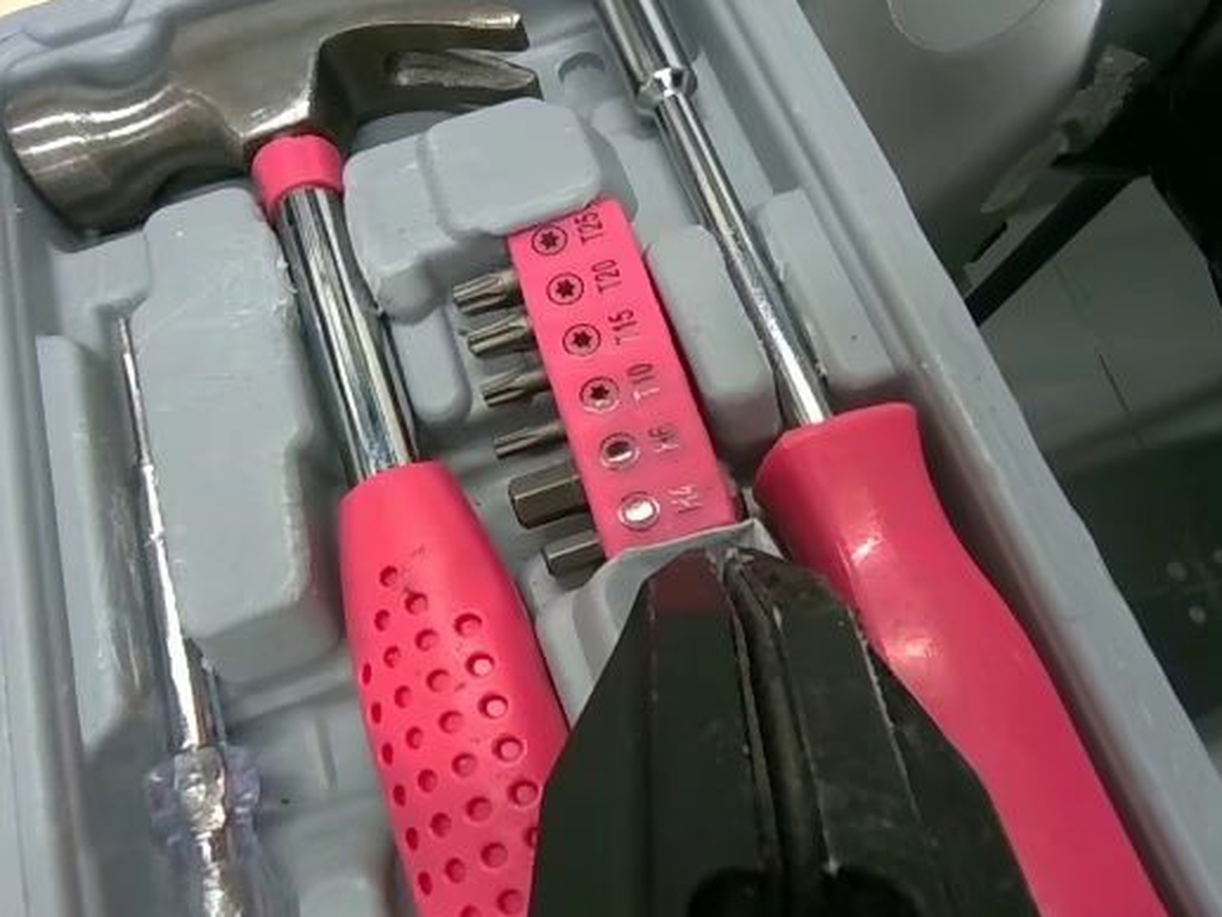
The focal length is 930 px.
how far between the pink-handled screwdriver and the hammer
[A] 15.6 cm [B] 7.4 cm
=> B
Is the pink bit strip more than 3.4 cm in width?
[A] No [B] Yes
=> A
